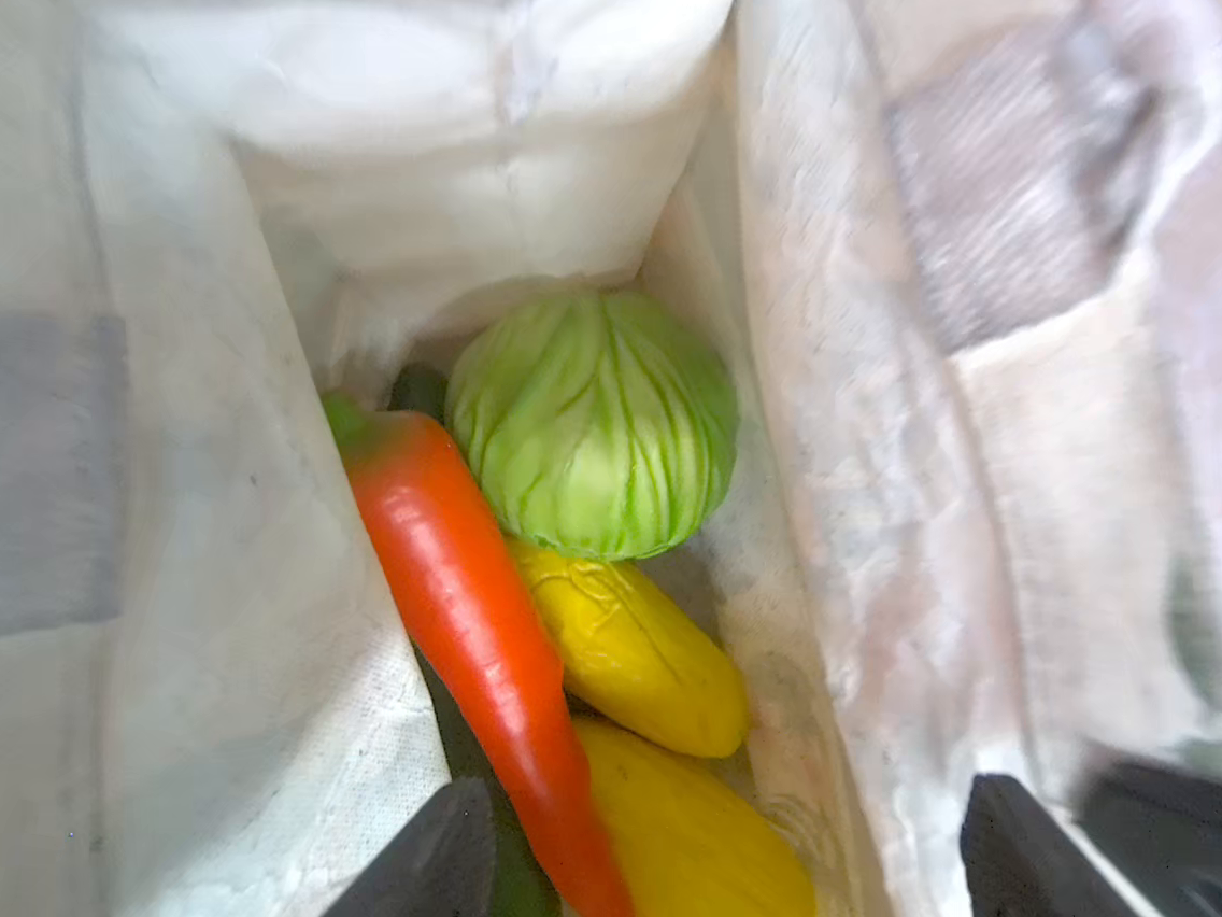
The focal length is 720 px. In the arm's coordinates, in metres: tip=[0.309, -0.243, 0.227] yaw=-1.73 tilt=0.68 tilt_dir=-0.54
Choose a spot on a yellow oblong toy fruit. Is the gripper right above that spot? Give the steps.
Yellow oblong toy fruit: pixel (713, 873)
Where the gripper would land: (573, 645)
Offset right in the image ≈ 0.051 m
Offset up in the image ≈ -0.075 m
Image right, in the arm's axes = (cos(yaw), sin(yaw)) = (cos(-1.73), sin(-1.73)) = (-0.159, -0.987)
Image up, in the arm's axes = (-sin(yaw), cos(yaw)) = (0.987, -0.159)
Move = offset right × image right + offset up × image up = 0.051 × (-0.159, -0.987) + (-0.075) × (0.987, -0.159) = (-0.082, -0.038) m
New position = tip + move = (0.309, -0.243) + (-0.082, -0.038) = (0.227, -0.281) m
Length of the move = √((-0.082)² + (-0.038)²) = 0.090 m
Lined up (within 0.02 m)? 0.090 ≥ 0.02, so no
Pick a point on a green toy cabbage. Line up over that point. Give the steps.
Green toy cabbage: pixel (592, 394)
Where the gripper would land: (573, 645)
Offset right in the image ≈ -0.001 m
Offset up in the image ≈ 0.077 m
Image right, in the arm's axes = (cos(yaw), sin(yaw)) = (cos(-1.73), sin(-1.73)) = (-0.159, -0.987)
Image up, in the arm's axes = (-sin(yaw), cos(yaw)) = (0.987, -0.159)
Move = offset right × image right + offset up × image up = -0.001 × (-0.159, -0.987) + 0.077 × (0.987, -0.159) = (0.076, -0.011) m
New position = tip + move = (0.309, -0.243) + (0.076, -0.011) = (0.385, -0.254) m
Length of the move = √(0.076² + (-0.011)²) = 0.077 m
Lined up to begin with (within 0.02 m)? 0.077 ≥ 0.02, so no
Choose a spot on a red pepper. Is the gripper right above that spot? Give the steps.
Red pepper: pixel (463, 600)
Where the gripper would land: (573, 645)
Offset right in the image ≈ -0.037 m
Offset up in the image ≈ 0.019 m
Image right, in the arm's axes = (cos(yaw), sin(yaw)) = (cos(-1.73), sin(-1.73)) = (-0.159, -0.987)
Image up, in the arm's axes = (-sin(yaw), cos(yaw)) = (0.987, -0.159)
Move = offset right × image right + offset up × image up = -0.037 × (-0.159, -0.987) + 0.019 × (0.987, -0.159) = (0.025, 0.033) m
New position = tip + move = (0.309, -0.243) + (0.025, 0.033) = (0.334, -0.210) m
Length of the move = √(0.025² + 0.033²) = 0.041 m
Lined up (within 0.02 m)? 0.041 ≥ 0.02, so no
